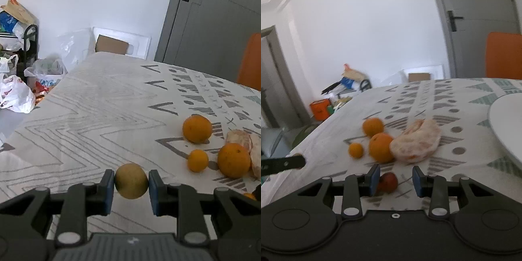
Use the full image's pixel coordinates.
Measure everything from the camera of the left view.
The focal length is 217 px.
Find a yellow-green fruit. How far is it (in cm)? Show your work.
Pixel: (131, 181)
Endpoints: (130, 162), (132, 199)
Apparent span = sqrt((132 - 130)^2 + (199 - 162)^2) = 37 px
Actual span ≈ 2.6 cm
Depth = focal length * actual span / apparent span = 217 * 2.6 / 37 = 15.2 cm
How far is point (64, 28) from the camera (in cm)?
154.3
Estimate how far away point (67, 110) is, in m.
0.27
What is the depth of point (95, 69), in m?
0.40
